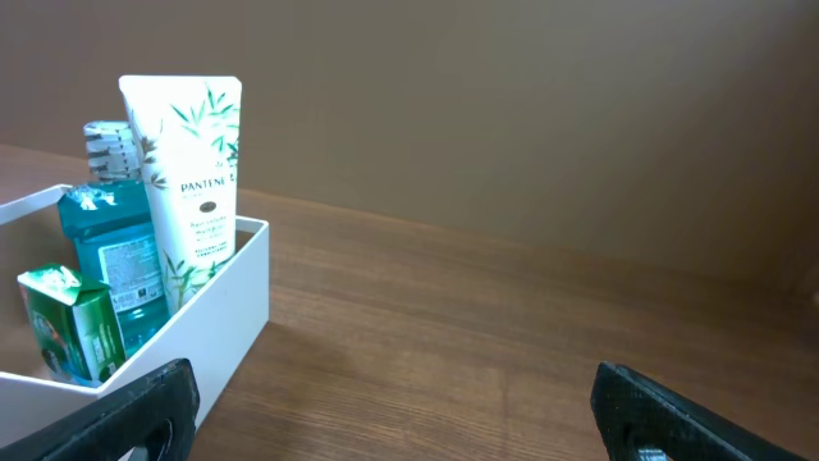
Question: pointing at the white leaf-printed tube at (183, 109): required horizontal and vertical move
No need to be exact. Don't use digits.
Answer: Left one hundred forty-three millimetres / up thirty-two millimetres

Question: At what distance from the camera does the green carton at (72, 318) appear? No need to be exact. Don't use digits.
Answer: Two hundred forty-two millimetres

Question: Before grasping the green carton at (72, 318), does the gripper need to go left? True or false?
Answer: True

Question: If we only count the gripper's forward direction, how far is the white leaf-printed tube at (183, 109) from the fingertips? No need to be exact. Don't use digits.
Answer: One hundred ninety-eight millimetres

